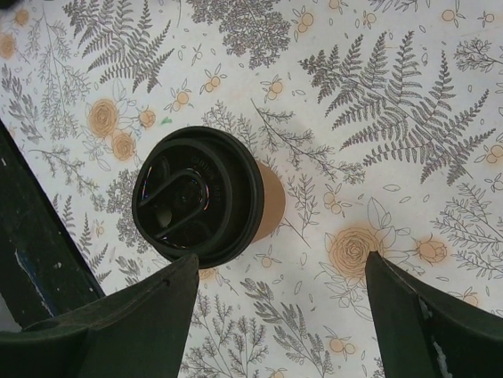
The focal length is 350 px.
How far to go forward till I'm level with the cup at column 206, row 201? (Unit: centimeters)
5.5cm
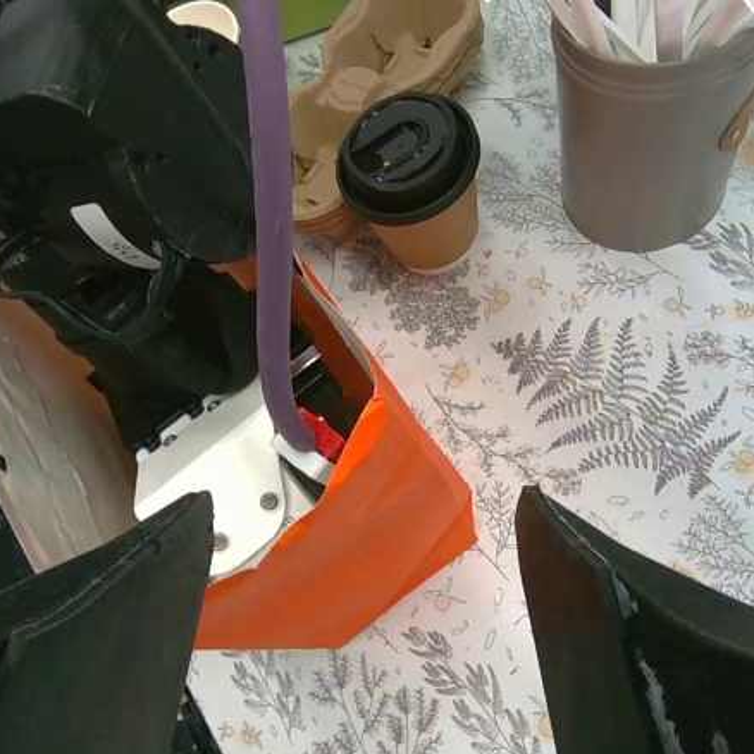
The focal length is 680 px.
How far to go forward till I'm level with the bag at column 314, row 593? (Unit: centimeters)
4.4cm
